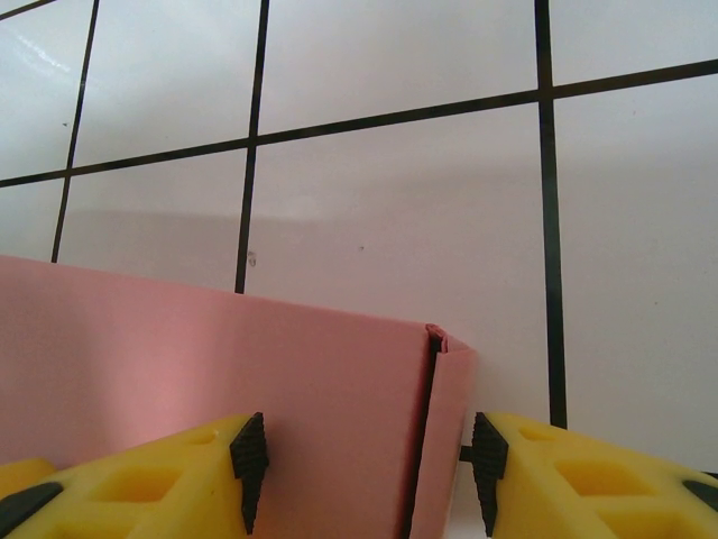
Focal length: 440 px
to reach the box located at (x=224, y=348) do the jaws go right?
No

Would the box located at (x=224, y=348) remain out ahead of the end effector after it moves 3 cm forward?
No

